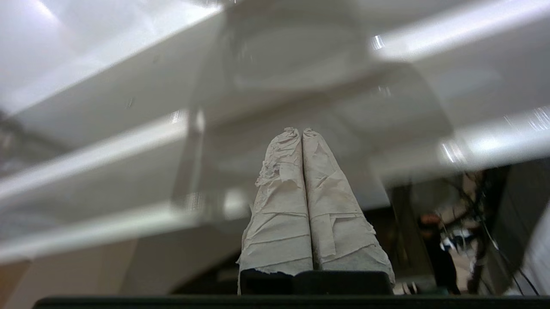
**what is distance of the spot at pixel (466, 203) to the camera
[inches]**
32.9 inches

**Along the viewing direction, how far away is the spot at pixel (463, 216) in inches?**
33.3 inches

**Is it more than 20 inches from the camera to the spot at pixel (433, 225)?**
yes

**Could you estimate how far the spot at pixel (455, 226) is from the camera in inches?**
33.5 inches

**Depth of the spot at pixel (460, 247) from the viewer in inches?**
33.5 inches

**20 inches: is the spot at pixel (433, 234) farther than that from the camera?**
yes

